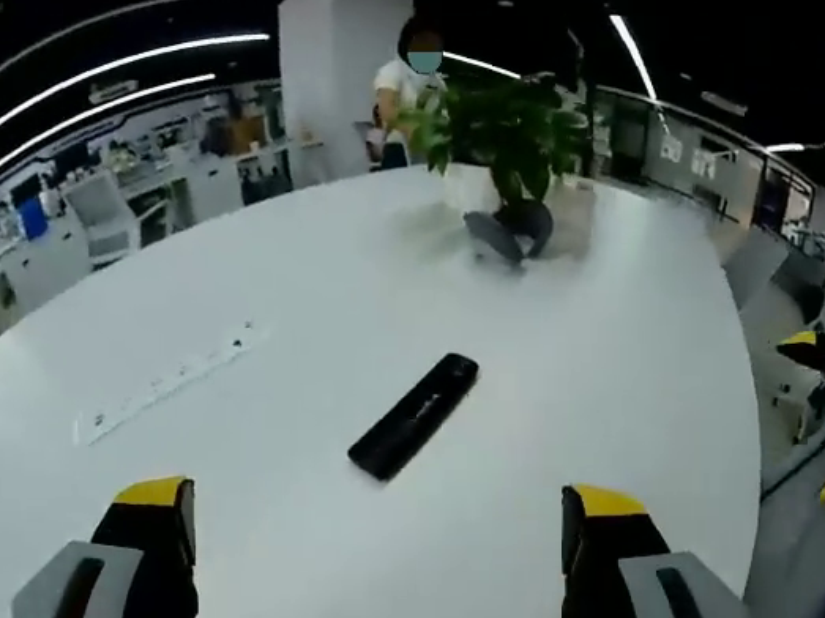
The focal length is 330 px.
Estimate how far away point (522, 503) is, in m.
0.205
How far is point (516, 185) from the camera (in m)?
0.513
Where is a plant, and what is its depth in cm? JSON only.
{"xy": [515, 128], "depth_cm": 44.9}
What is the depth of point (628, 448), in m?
0.224
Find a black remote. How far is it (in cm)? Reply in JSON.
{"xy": [395, 439], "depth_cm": 25.1}
